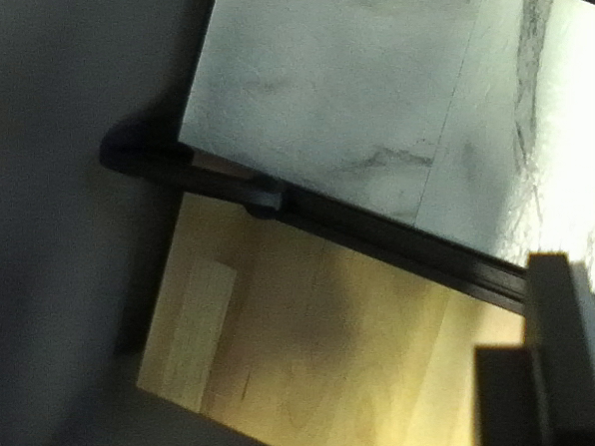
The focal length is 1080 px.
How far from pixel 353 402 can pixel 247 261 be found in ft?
0.352

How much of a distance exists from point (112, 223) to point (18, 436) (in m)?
0.143

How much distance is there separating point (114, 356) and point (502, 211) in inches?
11.67

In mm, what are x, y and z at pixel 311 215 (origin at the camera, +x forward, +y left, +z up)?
(624, -9, 4)

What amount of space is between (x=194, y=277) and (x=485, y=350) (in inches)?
21.98

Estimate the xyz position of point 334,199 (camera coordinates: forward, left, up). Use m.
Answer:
(0.627, -0.022, 0.013)

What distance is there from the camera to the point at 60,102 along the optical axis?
2.003 feet

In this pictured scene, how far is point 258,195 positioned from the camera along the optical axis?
61.9 cm

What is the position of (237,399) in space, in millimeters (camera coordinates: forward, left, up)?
(674, 37, -110)

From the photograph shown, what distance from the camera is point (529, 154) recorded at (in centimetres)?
57.6

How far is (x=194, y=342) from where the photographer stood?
0.684 metres

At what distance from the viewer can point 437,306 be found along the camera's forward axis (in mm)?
609

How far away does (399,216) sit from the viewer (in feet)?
2.003

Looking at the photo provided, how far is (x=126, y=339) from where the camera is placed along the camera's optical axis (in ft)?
2.446

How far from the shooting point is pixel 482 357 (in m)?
0.127

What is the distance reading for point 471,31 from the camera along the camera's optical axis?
585 millimetres

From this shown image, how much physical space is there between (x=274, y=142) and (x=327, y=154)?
0.114ft

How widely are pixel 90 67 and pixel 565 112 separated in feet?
0.861
